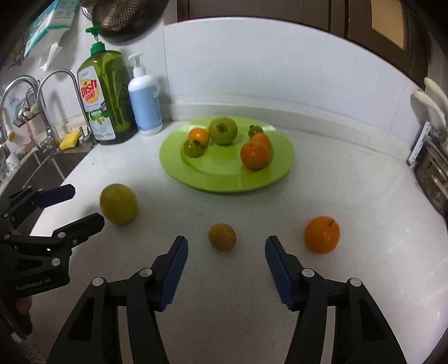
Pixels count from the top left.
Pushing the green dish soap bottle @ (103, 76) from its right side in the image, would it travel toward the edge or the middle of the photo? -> the edge
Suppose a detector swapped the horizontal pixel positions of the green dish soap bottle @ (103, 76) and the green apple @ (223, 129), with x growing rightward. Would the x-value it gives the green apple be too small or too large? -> too small
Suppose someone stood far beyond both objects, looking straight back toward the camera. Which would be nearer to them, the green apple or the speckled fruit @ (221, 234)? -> the green apple
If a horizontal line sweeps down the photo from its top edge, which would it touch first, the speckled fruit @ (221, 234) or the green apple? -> the green apple
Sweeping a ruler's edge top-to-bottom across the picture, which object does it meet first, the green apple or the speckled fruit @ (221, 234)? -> the green apple
